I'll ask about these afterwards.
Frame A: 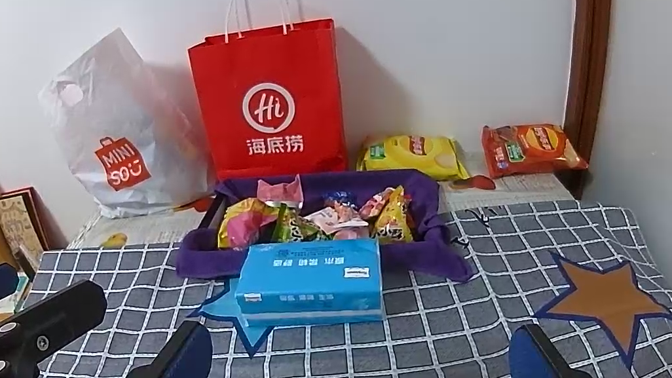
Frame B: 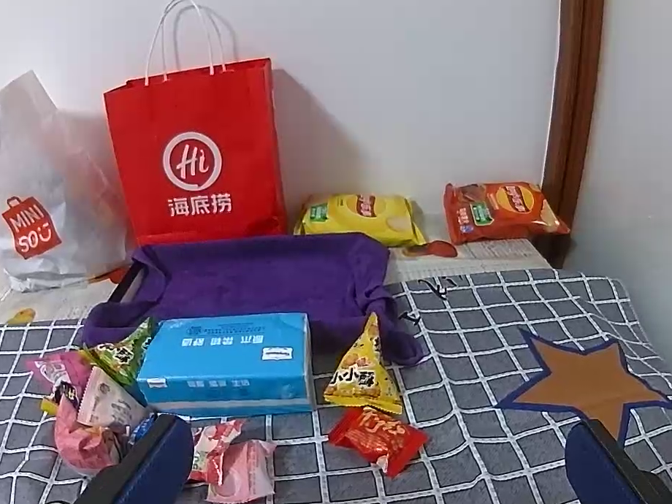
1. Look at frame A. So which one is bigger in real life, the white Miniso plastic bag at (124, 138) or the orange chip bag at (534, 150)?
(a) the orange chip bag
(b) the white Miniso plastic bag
b
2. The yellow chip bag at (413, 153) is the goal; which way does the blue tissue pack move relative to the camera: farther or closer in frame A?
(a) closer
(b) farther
b
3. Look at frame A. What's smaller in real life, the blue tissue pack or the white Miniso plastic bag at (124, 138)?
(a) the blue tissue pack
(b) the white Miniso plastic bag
a
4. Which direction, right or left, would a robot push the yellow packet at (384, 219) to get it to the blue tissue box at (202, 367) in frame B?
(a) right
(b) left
b
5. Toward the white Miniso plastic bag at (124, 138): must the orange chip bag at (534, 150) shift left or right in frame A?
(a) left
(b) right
a
